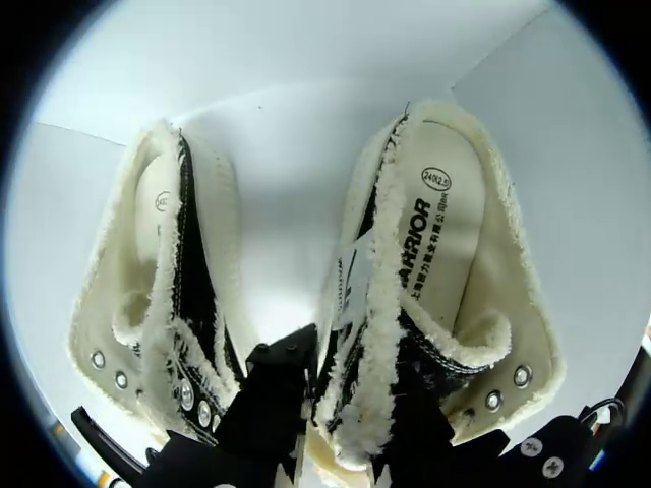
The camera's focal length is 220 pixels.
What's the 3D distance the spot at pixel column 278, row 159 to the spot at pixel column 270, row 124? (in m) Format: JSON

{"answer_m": 0.025}

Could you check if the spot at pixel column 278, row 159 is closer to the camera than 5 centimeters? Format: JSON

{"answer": false}

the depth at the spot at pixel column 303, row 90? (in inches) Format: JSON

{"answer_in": 4.4}

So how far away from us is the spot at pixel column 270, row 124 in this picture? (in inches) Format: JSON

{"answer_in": 4.5}

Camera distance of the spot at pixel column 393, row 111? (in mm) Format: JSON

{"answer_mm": 119}

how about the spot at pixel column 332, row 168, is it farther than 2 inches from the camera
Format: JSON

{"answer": true}

